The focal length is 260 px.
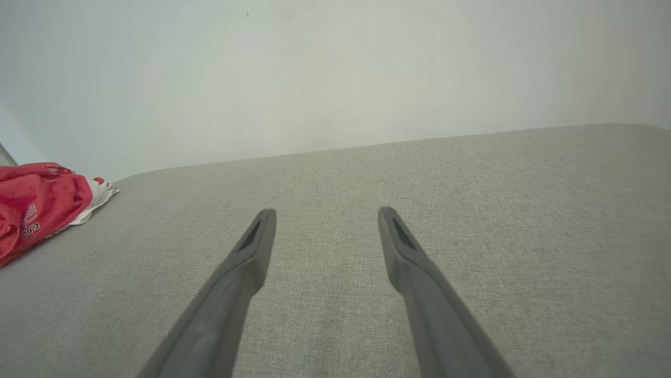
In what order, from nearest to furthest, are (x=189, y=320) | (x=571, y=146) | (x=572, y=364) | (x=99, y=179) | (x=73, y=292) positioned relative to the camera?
(x=189, y=320) < (x=572, y=364) < (x=73, y=292) < (x=571, y=146) < (x=99, y=179)

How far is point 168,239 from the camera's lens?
29.6 centimetres

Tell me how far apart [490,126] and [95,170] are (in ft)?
3.91

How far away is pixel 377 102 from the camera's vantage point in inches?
22.01

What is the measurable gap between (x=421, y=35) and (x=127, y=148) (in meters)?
0.86

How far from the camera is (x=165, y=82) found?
24.69 inches

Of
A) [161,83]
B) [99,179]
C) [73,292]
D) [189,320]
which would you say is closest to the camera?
[189,320]

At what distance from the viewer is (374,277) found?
20.4 cm

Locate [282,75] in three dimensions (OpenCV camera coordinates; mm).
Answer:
(-122, -298, 567)

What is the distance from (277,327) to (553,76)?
2.068 ft

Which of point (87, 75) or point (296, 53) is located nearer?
point (296, 53)

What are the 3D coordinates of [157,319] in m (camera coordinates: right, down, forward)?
(-0.154, 0.094, 0.215)

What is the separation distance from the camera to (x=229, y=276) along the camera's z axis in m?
0.08

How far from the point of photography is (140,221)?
0.35m

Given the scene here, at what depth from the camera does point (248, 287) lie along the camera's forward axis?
0.08 m

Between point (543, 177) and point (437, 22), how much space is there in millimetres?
370

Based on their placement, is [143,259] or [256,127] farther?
[256,127]

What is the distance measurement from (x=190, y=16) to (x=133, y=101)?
11.74 inches

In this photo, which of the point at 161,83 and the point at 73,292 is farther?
the point at 161,83

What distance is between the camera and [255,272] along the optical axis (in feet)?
0.28

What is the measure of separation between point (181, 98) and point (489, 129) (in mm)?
736

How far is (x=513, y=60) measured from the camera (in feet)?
1.54

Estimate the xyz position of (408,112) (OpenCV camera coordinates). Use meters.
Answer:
(0.154, -0.211, 0.557)
